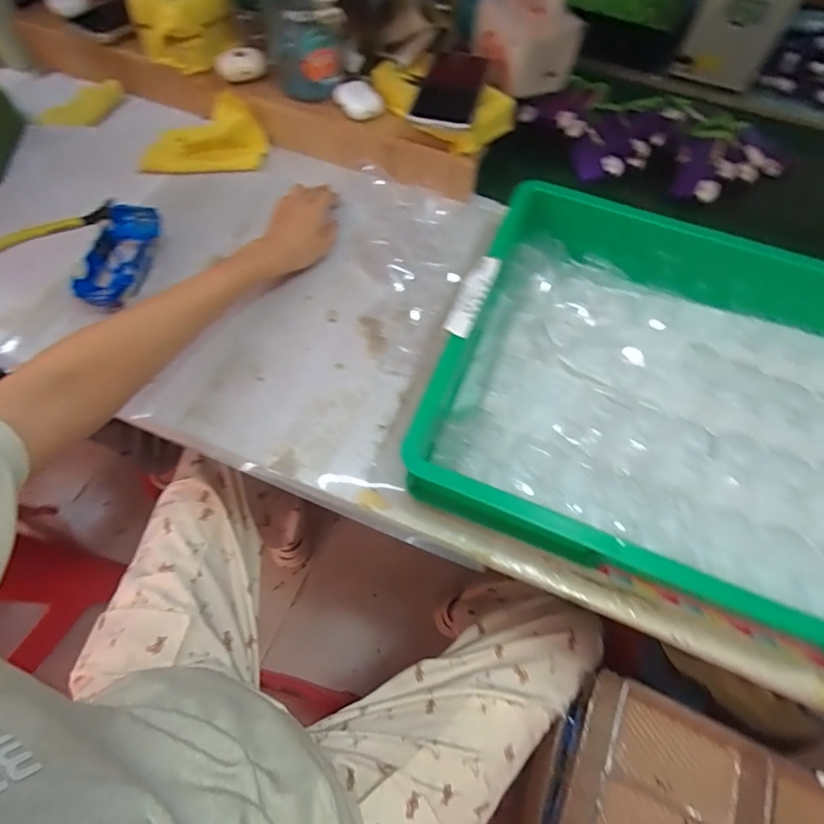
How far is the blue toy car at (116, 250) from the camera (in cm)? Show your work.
Edges: (140, 206), (97, 307)
True size ≈ 12.2 cm
Apparent size = √((140 − 97)² + (307 − 206)²) = 110 px
Focal length ≈ 480 px
Distance = focal length × true size / apparent size = 480 × 12.2 / 110 = 53.2 cm
